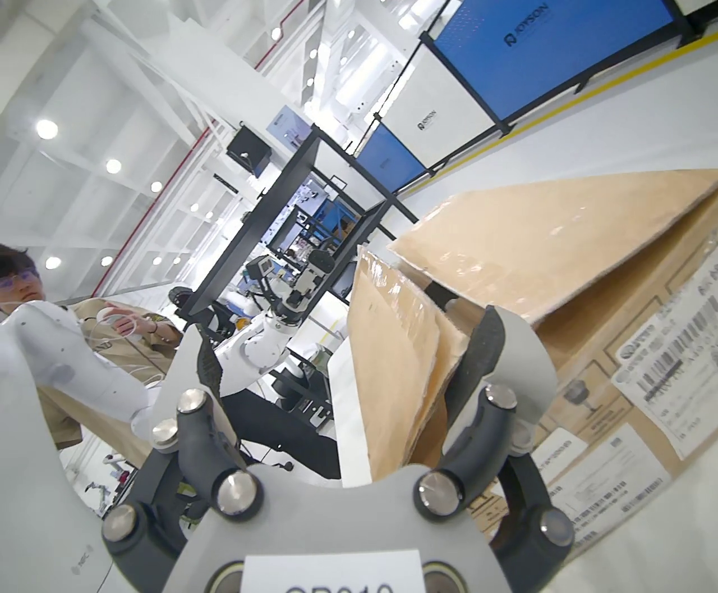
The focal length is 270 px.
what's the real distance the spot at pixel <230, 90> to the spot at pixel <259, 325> about 4129 mm
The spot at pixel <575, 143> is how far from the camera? about 1524 mm
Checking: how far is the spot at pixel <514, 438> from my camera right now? about 75 mm
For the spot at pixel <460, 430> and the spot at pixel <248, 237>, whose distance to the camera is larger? the spot at pixel <248, 237>
